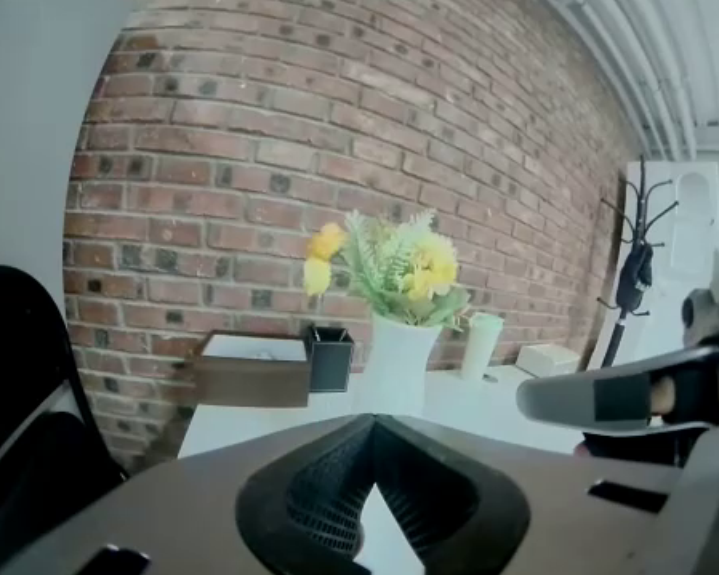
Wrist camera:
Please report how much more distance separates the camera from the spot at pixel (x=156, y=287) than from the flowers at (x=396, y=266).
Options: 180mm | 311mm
180mm
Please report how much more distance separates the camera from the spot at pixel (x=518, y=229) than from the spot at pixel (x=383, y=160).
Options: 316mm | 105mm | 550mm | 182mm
182mm
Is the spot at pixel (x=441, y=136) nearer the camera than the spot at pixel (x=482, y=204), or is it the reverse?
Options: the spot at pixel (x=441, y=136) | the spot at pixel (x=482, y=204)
the spot at pixel (x=441, y=136)
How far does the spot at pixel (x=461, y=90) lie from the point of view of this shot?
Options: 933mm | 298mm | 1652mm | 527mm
527mm
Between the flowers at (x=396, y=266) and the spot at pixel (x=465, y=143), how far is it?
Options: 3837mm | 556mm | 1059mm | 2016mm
556mm
